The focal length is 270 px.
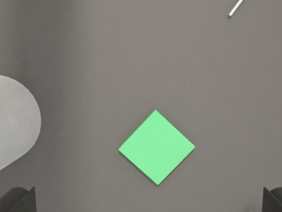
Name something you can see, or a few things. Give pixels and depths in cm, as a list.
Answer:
- tile (156, 147): 26.6 cm

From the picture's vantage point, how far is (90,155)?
0.903 ft

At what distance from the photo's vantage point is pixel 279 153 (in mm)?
270

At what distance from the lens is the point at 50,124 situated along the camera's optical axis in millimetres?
272

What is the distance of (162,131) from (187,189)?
68 millimetres

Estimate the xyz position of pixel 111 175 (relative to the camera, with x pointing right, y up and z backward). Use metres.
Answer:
(-0.029, -0.070, -0.277)

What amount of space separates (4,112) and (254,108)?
22.2cm

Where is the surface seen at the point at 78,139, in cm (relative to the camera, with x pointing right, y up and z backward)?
(-6.3, -3.3, -27.4)

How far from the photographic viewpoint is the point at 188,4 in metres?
0.26

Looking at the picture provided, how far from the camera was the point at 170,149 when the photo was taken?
26.6 cm

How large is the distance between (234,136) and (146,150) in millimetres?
88

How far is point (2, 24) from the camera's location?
0.26 metres

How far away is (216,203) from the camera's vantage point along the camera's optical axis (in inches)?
10.94

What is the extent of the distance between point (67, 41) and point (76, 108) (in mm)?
64

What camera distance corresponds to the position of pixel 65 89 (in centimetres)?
26.8
